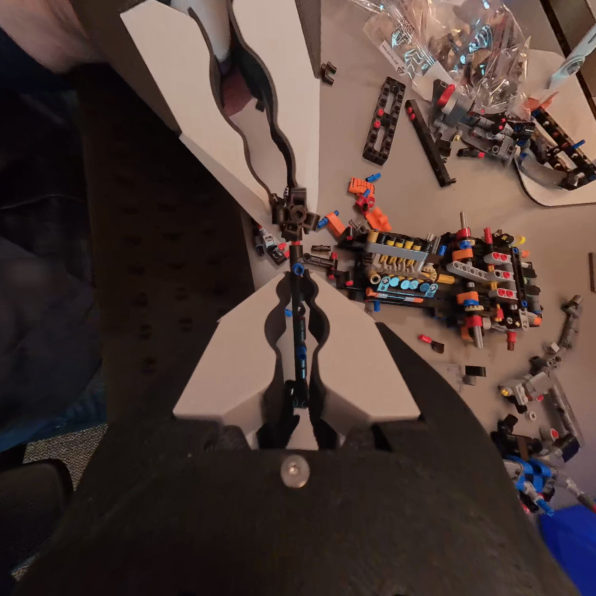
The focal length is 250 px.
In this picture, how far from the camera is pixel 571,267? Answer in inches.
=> 11.0 inches.
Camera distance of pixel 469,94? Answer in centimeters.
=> 27.1 centimeters.
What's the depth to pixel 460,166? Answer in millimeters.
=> 274 millimeters.
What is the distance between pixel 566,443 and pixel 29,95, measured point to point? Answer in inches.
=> 23.2 inches.
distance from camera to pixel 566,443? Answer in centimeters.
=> 21.3 centimeters.
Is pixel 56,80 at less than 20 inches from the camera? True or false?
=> True.
